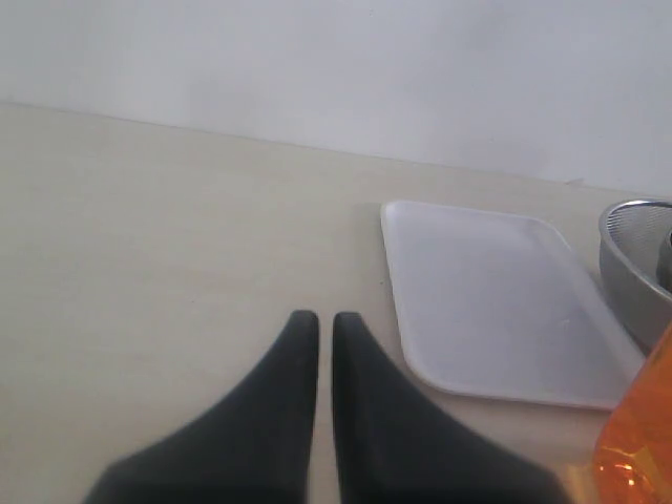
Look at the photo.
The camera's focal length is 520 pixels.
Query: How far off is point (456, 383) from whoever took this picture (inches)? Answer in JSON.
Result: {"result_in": 14.1}
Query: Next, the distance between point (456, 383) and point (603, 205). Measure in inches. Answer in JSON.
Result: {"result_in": 16.6}
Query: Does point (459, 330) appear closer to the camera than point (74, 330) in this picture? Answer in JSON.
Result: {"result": false}
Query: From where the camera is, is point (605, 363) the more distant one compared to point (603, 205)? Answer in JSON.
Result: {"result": false}
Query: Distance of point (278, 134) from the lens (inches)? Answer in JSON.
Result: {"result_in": 26.5}
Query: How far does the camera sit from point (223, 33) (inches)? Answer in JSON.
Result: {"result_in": 23.7}
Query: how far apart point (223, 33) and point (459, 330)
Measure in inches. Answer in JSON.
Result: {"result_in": 16.8}
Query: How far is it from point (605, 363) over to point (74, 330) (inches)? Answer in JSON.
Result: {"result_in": 15.2}
